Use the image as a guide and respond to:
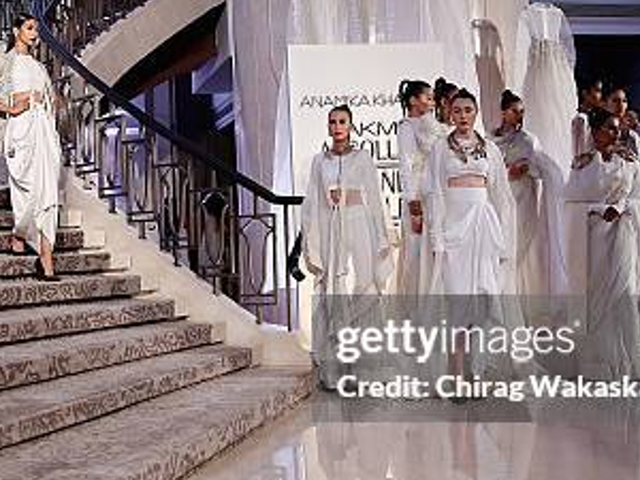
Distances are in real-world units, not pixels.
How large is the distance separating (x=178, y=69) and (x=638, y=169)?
8.21 meters

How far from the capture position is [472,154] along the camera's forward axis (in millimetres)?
5554

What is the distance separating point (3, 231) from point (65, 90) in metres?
1.83

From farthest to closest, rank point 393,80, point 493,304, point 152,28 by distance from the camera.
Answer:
point 152,28
point 393,80
point 493,304

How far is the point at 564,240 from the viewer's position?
264 inches

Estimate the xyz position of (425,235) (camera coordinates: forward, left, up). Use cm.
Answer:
(572, -55, 2)

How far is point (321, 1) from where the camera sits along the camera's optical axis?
8.00 metres

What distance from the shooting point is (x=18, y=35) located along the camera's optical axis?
231 inches

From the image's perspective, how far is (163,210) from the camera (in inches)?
268

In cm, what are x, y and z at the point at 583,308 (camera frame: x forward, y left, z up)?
(673, -159, -41)

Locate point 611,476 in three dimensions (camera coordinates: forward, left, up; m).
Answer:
(3.92, -1.01, -0.83)

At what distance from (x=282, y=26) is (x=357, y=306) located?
303cm

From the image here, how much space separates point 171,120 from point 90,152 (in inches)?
349

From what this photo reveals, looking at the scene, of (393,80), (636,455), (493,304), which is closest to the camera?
(636,455)

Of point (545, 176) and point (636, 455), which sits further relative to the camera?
point (545, 176)

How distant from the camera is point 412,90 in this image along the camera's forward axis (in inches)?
229

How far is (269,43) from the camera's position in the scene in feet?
27.1

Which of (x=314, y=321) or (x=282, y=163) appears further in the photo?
(x=282, y=163)

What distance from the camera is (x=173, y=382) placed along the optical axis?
4976mm

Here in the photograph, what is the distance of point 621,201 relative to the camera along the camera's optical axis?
6.16m

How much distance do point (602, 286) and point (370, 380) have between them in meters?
1.39

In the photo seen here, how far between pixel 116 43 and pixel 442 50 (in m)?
4.64

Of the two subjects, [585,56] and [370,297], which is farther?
[585,56]
